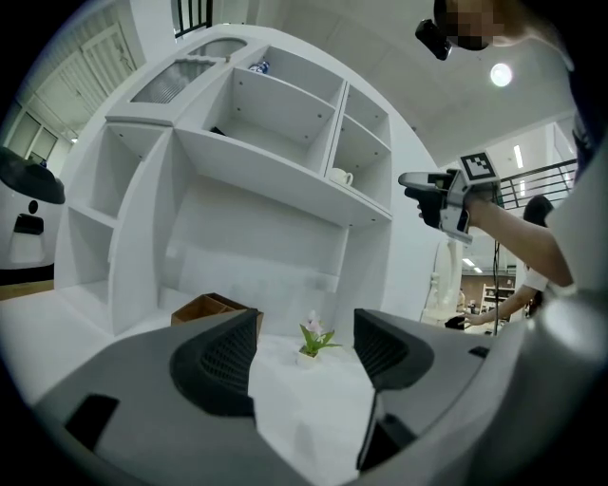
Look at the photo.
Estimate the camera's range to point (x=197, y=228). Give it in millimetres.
Close to 464 millimetres.
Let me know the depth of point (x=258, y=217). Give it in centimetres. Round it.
Somewhere near 55 centimetres.
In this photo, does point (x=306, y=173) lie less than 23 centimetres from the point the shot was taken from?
no
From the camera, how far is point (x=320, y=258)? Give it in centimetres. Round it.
It's about 63 centimetres away.
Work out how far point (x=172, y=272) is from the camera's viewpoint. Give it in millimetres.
Roughly 421 millimetres from the viewpoint.
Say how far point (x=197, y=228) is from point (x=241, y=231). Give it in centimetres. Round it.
Close to 17 centimetres.
